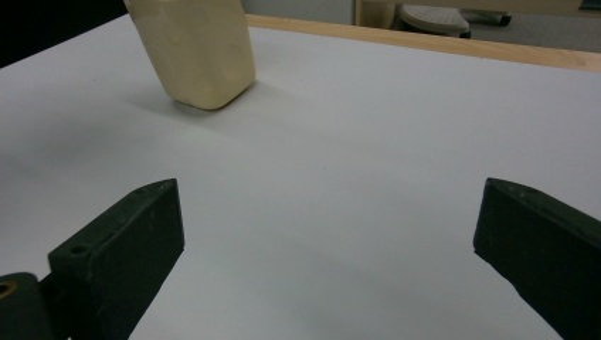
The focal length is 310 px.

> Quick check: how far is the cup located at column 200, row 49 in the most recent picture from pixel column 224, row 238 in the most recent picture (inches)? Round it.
It's about 6 in.
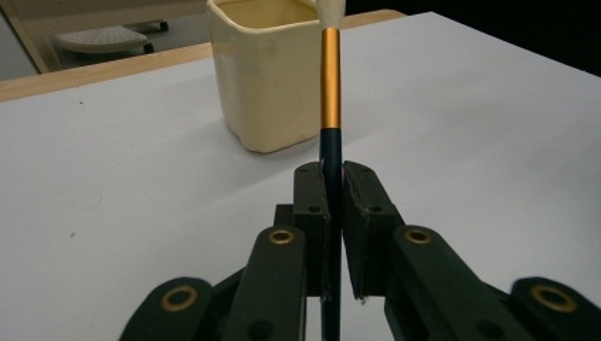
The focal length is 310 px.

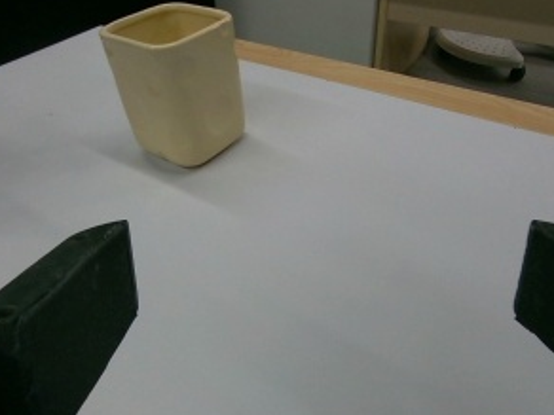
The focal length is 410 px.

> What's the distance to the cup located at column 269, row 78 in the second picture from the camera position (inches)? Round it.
The camera is 8 in from the cup located at column 269, row 78 in the second picture.
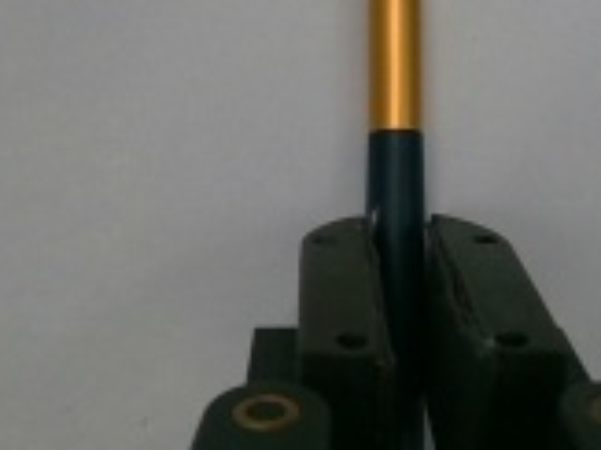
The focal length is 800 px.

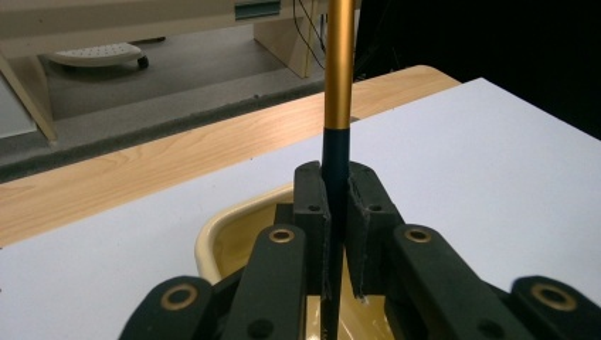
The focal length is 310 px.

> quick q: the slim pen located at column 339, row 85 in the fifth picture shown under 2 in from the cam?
No
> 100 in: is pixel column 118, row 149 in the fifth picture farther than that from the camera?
No
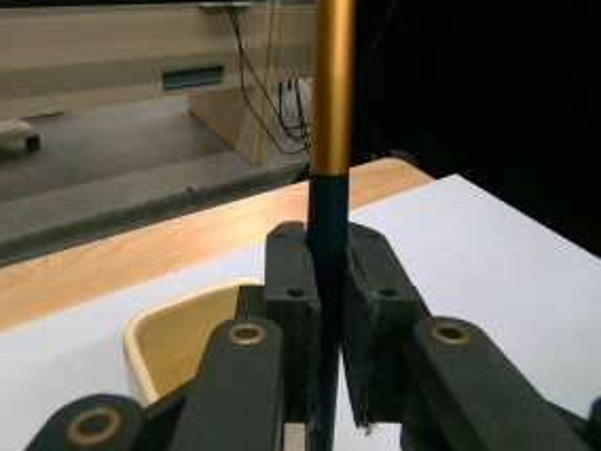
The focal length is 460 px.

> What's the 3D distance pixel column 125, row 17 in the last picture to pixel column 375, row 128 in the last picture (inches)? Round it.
Around 33 in.
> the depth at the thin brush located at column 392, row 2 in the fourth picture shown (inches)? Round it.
Its depth is about 4 in.
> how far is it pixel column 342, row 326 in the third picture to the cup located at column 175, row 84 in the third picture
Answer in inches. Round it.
approx 8 in
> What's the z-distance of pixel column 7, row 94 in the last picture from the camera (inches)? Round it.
It's about 45 in away.
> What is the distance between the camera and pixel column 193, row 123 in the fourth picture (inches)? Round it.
The camera is 5 in from pixel column 193, row 123 in the fourth picture.
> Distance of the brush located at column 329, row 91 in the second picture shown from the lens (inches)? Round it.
Somewhere near 4 in.
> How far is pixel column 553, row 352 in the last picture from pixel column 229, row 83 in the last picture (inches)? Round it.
54 in or so.
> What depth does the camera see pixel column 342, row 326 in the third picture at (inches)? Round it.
Pixel column 342, row 326 in the third picture sits about 9 in away.
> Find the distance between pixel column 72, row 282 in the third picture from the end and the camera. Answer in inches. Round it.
Roughly 5 in.
